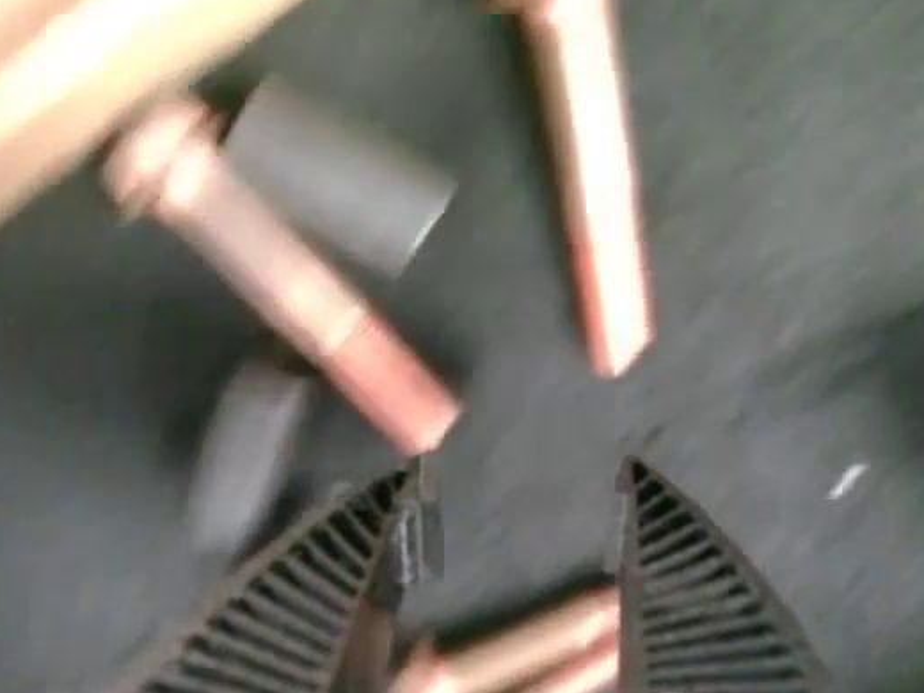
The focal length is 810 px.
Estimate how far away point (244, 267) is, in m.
0.13
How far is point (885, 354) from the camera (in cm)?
14.5
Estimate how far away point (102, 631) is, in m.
0.17
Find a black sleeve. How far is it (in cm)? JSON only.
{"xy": [338, 180], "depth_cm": 12.7}
